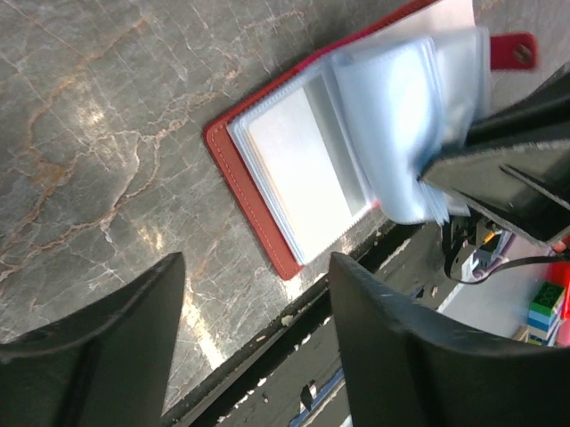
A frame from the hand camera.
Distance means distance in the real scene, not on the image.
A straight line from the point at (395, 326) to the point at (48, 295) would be 0.129 meters long.
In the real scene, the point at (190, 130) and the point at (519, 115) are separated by 0.156 meters, point to point.
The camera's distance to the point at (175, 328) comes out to 0.124 meters.
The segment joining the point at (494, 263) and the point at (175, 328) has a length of 0.457 meters.
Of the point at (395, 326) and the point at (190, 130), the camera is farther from the point at (190, 130).
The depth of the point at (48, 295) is 0.141 meters.
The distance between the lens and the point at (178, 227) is 0.173 meters.
